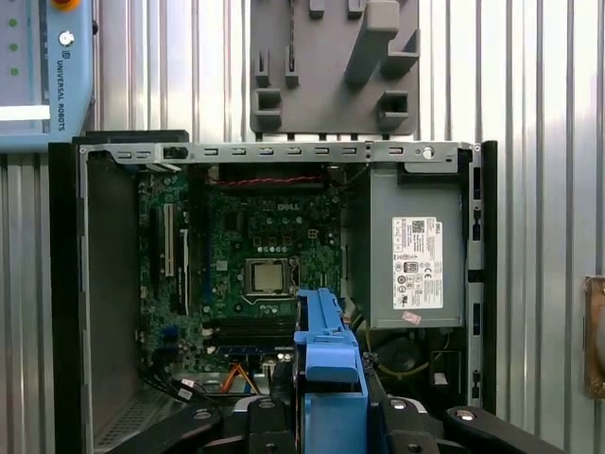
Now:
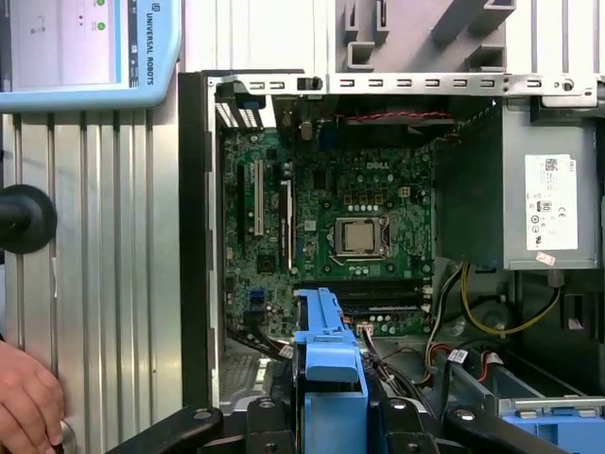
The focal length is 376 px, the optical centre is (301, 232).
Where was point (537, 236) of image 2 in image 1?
[403, 296]
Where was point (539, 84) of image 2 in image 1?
[401, 151]
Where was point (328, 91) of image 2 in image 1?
[192, 160]
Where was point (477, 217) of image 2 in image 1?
[362, 269]
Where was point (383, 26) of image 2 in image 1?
[291, 72]
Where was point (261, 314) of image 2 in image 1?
[174, 351]
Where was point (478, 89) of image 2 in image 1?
[341, 156]
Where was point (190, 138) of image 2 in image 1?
[62, 204]
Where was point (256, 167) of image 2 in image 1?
[167, 210]
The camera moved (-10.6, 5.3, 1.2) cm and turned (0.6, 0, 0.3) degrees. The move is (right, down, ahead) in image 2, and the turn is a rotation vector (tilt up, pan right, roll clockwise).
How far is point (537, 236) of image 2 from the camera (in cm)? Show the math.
Same point in image 1: (403, 296)
Lens distortion: small
With the camera's turn undone = (403, 296) rotated by (-0.6, 0, -0.3) degrees = (404, 300)
Disparity in x = 404 - 537 = -133 px
Pixels from centre = 404 - 301 = 103 px
Depth = (focal length * move right - pixels from centre * move ahead) / disparity = (376 * (-10.6) - 103 * 1.2) / (-133) = (-3985.6 - 123.6) / (-133) = -4109.2 / (-133) = 30.9 cm
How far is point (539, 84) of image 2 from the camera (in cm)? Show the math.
Same point in image 1: (401, 151)
Lens distortion: small
With the camera's turn undone = (401, 151) rotated by (-0.6, 0, -0.3) degrees = (400, 155)
Disparity in x = 400 - 539 = -139 px
Pixels from centre = 400 - 301 = 99 px
Depth = (focal length * move right - pixels from centre * move ahead) / disparity = (376 * (-10.6) - 99 * 1.2) / (-139) = (-3985.6 - 118.8) / (-139) = -4104.4 / (-139) = 29.5 cm
